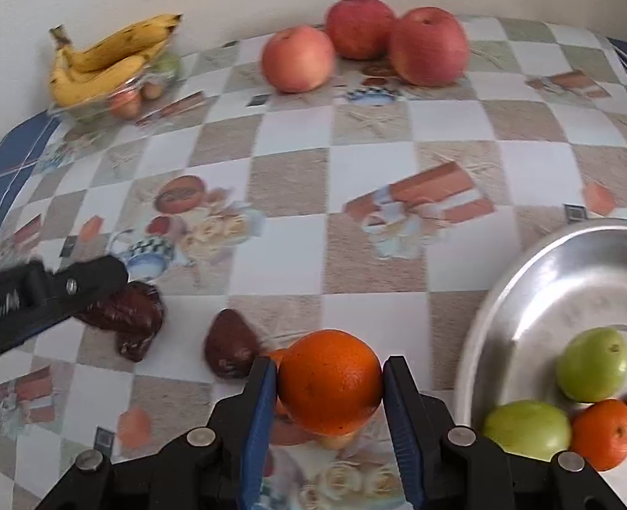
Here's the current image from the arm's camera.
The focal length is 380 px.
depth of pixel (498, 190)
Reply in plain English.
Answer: Roughly 9.1 inches.
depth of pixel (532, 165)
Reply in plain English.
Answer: Roughly 9.2 inches.
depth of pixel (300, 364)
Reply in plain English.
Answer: Roughly 4.3 inches.
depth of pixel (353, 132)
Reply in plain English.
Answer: Roughly 11.2 inches.
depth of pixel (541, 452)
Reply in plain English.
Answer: Roughly 5.1 inches.
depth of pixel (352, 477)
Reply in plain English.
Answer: Roughly 6.7 inches.
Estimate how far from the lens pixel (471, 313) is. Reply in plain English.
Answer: About 7.9 inches.
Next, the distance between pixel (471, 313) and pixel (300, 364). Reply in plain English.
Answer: approx 5.2 inches
